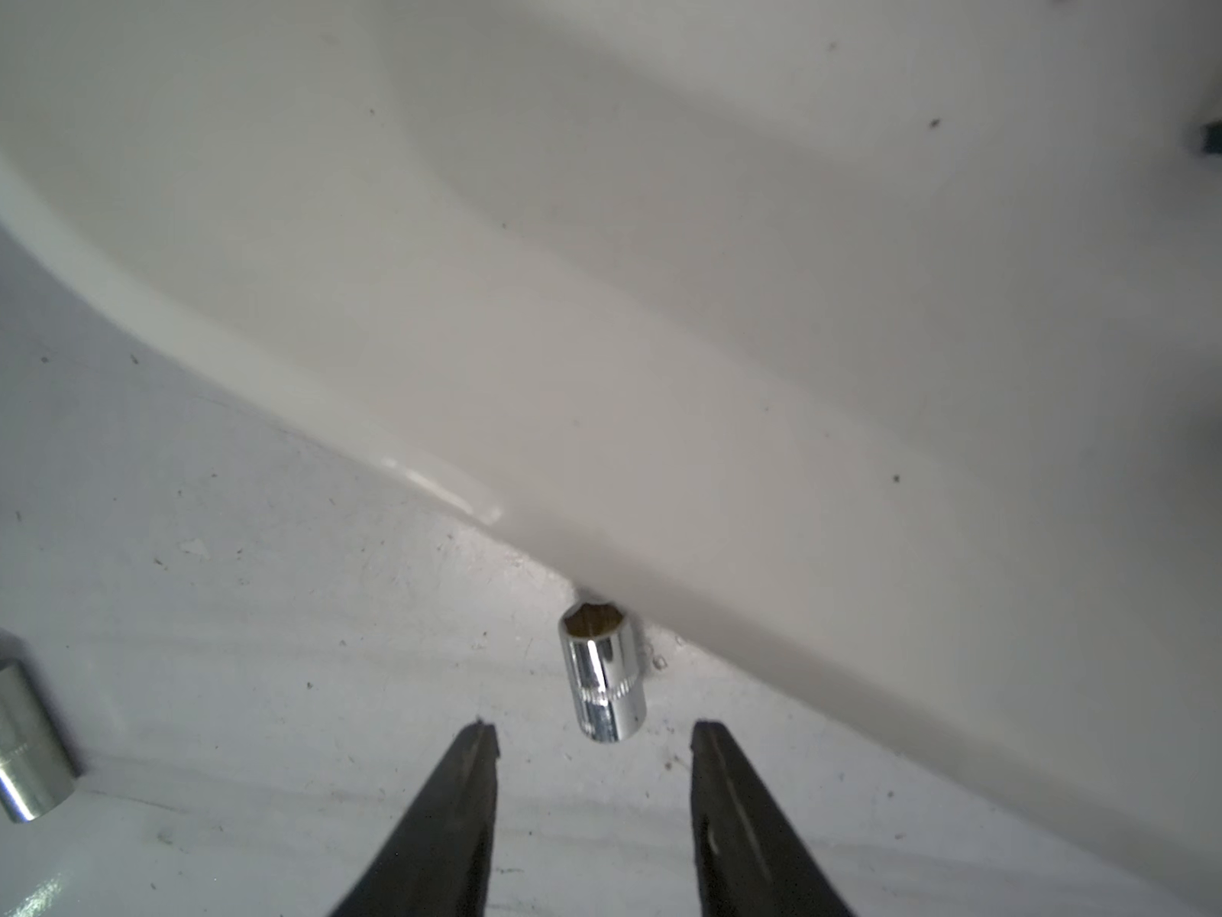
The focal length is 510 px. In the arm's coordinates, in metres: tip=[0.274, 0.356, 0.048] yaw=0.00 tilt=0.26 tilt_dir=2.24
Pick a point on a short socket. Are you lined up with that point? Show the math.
Short socket: at (595, 628)
Going straight down, the gripper lands at: (616, 661)
Gap right in the image ≈ -0.005 m
Gap up in the image ≈ 0.008 m
Image right, in the arm's axes = (cos(yaw), sin(yaw)) = (cos(0.00), sin(0.00)) = (1.000, 0.000)
Image up, in the arm's axes = (-sin(yaw), cos(yaw)) = (0.000, 1.000)
Move = gap right × image right + gap up × image up = -0.005 × (1.000, 0.000) + 0.008 × (0.000, 1.000) = (-0.005, 0.008) m
Goal = tip + move = (0.274, 0.356) + (-0.005, 0.008) = (0.269, 0.364) m
Length of the move = √((-0.005)² + 0.008²) = 0.009 m
Lined up (within 0.02 m)? 0.009 < 0.02, so yes
